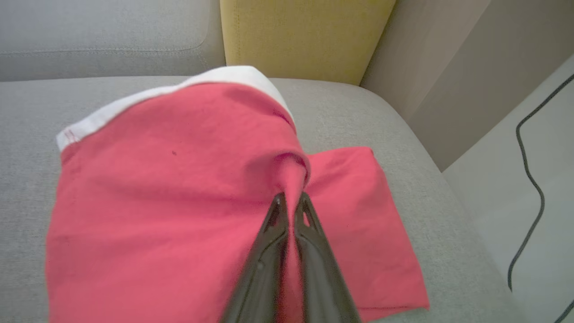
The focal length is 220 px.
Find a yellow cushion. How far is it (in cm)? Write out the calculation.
Pixel: (307, 39)
Edges: (223, 42), (377, 42)
Size in the image = 377 - 223 = 154 px
True size: about 31.4 cm
Distance = focal length * true size / size in the image = 220 * 31.4 / 154 = 44.9 cm
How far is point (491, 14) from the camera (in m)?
0.31
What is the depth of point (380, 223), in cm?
24.7
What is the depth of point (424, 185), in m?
0.31
